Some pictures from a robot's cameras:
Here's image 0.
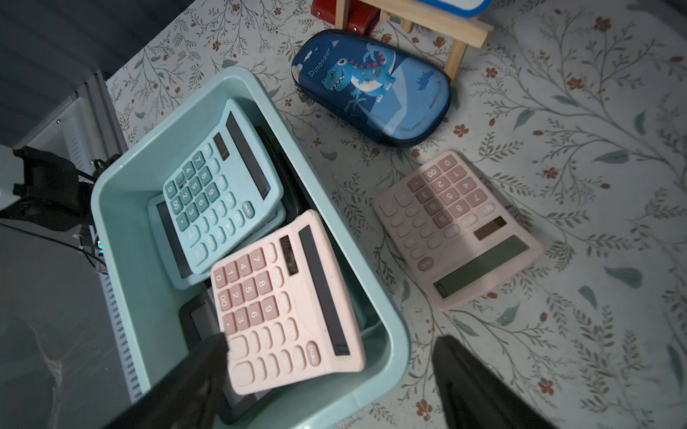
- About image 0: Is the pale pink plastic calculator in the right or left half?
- right
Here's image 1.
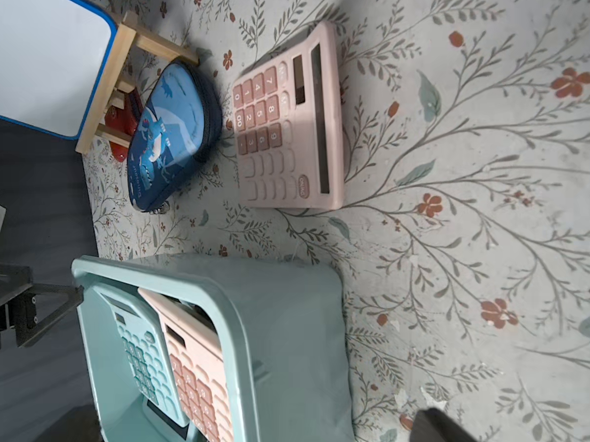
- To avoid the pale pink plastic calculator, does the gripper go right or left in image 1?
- right
